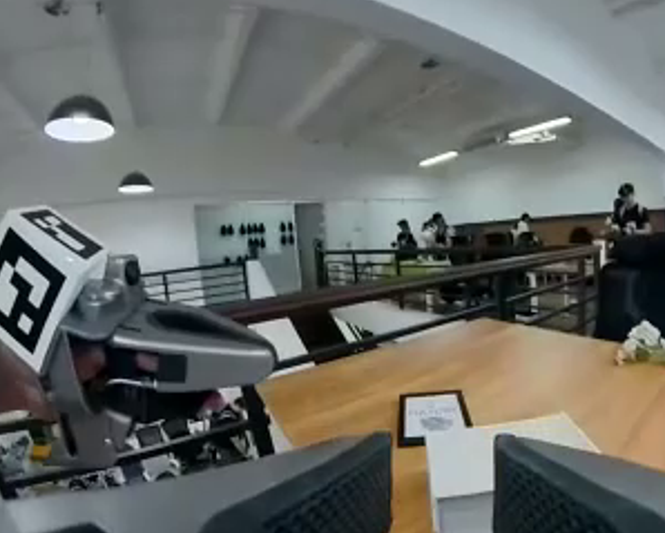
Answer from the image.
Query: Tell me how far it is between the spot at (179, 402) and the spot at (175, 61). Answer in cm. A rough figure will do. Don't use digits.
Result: Five hundred fifteen centimetres
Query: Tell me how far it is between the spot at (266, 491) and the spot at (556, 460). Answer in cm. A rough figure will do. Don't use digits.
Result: Seven centimetres
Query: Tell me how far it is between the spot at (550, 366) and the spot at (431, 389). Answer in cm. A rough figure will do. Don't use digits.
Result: Thirty-four centimetres
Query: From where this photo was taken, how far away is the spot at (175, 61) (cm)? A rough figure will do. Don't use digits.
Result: Four hundred twelve centimetres
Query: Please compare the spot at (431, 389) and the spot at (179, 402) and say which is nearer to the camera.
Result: The spot at (179, 402)
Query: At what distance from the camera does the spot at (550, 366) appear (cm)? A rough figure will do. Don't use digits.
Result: Seventy-six centimetres
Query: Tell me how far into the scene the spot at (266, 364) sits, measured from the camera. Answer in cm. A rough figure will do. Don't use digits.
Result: Twenty-three centimetres
